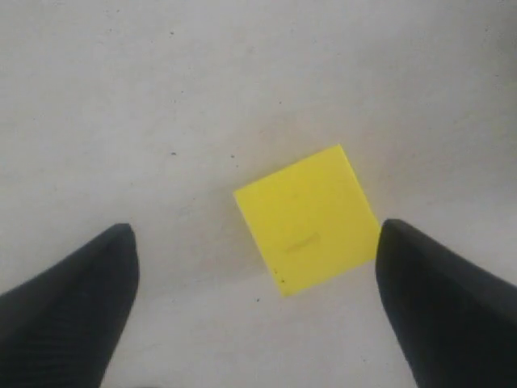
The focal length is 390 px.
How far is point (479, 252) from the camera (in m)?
0.251
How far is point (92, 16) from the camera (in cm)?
26.8
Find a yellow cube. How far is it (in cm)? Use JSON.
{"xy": [313, 224], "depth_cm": 19.6}
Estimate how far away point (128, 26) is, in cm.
26.7
